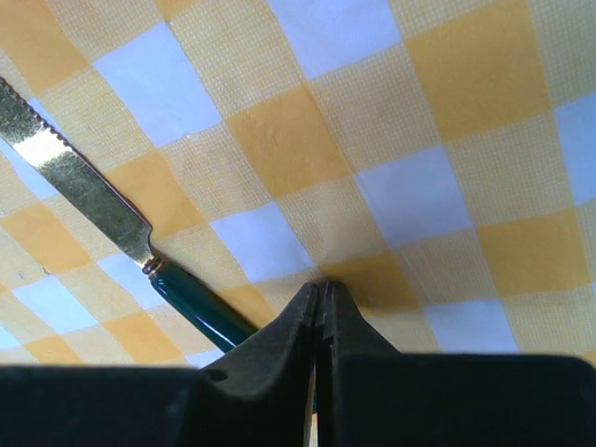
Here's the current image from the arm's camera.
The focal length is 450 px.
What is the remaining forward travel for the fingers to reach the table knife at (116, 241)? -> roughly 16mm
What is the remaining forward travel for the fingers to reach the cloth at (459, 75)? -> roughly 11mm
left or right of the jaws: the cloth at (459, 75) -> right
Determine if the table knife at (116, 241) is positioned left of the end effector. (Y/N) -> Y
